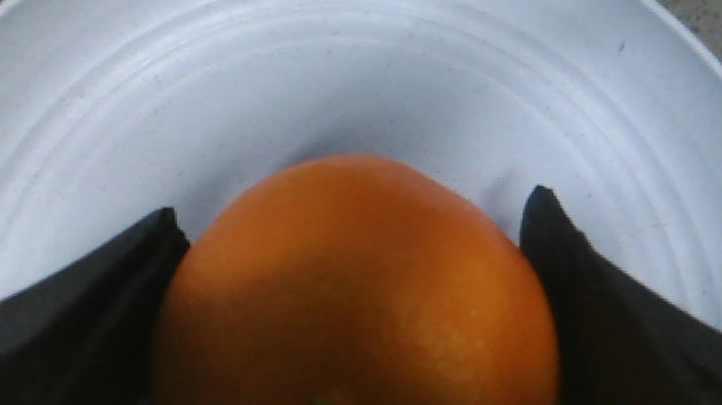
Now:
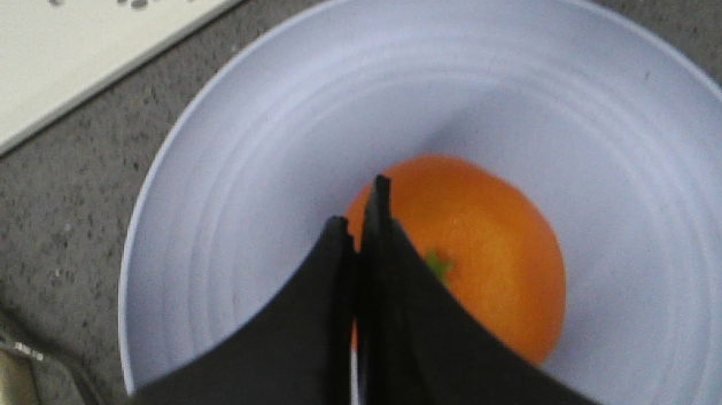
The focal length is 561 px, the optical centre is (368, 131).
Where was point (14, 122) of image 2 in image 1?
out of view
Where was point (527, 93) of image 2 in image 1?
[462, 67]
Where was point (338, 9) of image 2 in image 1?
out of view
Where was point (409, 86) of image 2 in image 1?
[301, 51]
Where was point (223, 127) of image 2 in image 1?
[6, 101]
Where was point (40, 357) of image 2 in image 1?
out of view
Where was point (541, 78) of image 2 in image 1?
[481, 47]
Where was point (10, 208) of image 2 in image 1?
out of view
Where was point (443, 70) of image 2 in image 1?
[350, 30]
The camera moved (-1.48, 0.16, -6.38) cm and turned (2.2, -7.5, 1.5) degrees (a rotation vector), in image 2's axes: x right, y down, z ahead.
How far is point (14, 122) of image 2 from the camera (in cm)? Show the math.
Match in image 1: out of view, so can't triangulate
Depth by eye ≈ 23.5 cm
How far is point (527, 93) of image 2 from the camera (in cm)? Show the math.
Match in image 1: (462, 67)
Lens distortion: small
With the camera's turn undone = (462, 67) rotated by (-2.2, 7.5, -1.5) degrees = (538, 84)
Parallax in x = 538 - 527 = 11 px
Pixels from centre = 538 - 368 = 170 px
Depth = (focal length * move right - pixels from centre * move ahead) / parallax = (561 * (-1.48) - 170 * (-6.38)) / 11 = (-830.28 - (-1084.6)) / 11 = 254.32 / 11 = 23.1 cm
